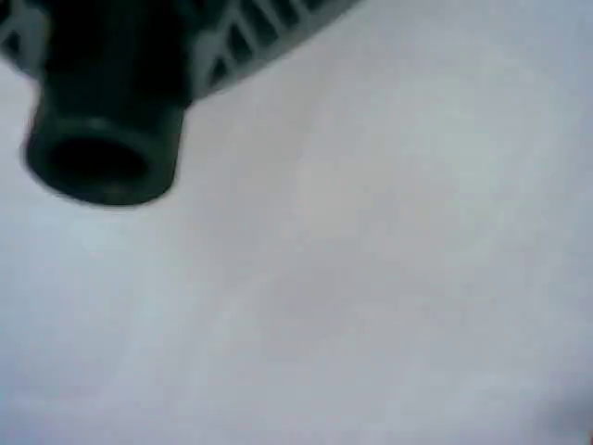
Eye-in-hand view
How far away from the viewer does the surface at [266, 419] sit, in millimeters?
181 millimeters from the camera.
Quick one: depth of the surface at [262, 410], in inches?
7.2 inches.
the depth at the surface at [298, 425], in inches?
7.1 inches.
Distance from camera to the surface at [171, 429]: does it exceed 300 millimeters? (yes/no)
no
